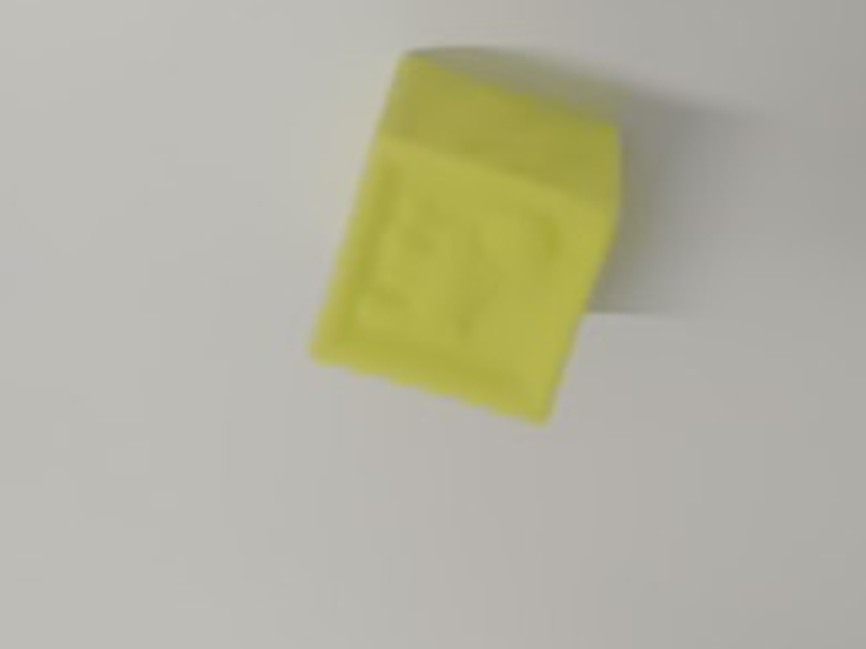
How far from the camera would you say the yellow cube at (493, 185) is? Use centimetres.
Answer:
34.8
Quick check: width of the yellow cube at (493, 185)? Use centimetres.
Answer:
5.2
